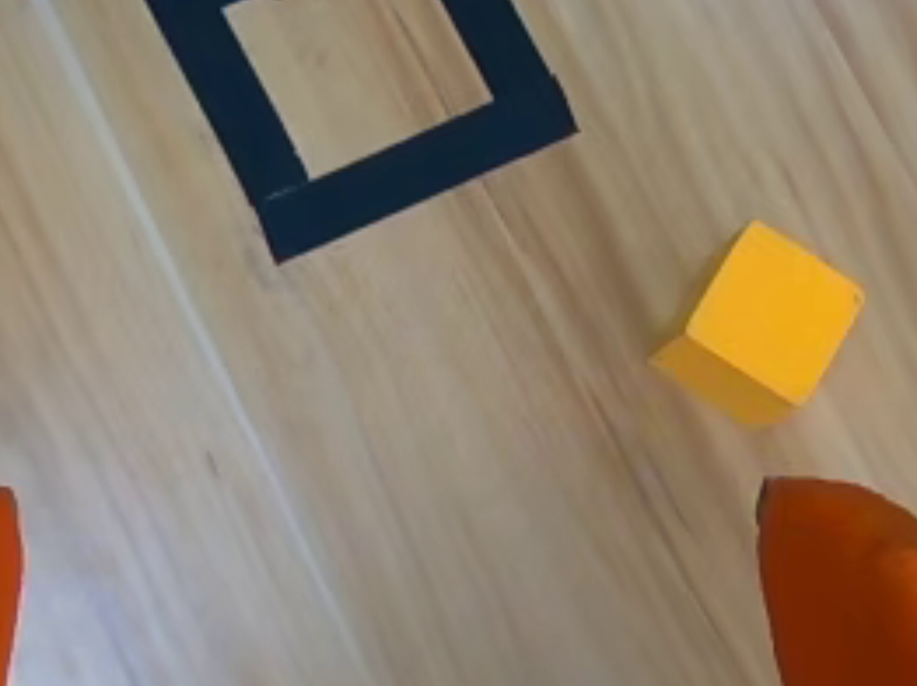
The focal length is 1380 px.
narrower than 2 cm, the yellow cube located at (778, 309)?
no
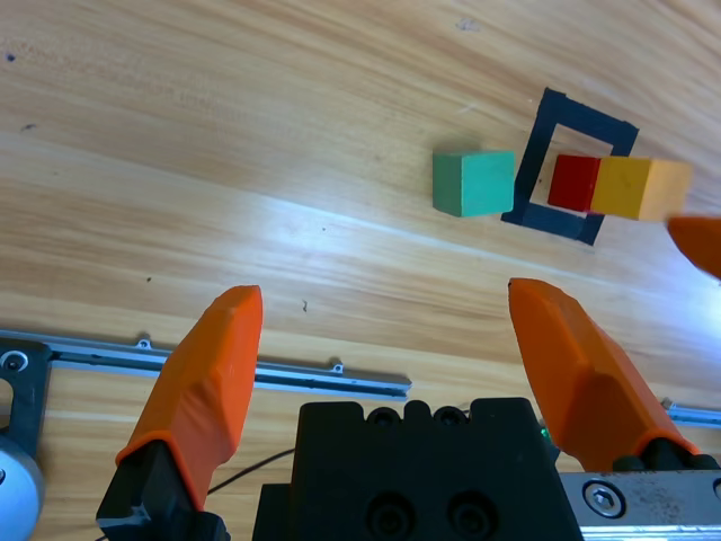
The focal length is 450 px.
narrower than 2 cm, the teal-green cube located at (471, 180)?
no
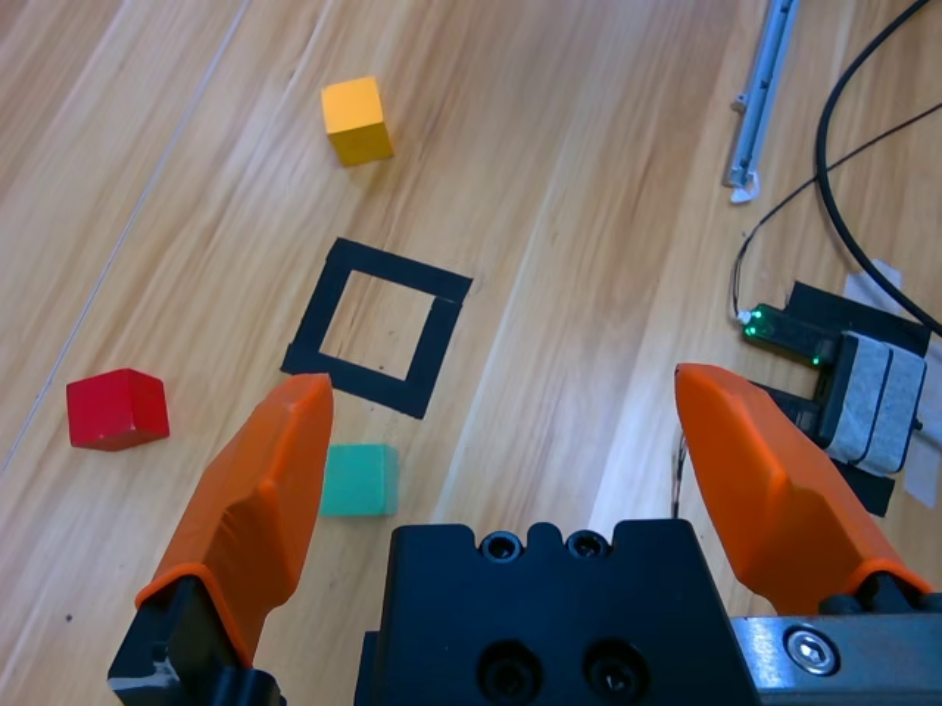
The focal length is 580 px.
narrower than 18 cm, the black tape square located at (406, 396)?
yes
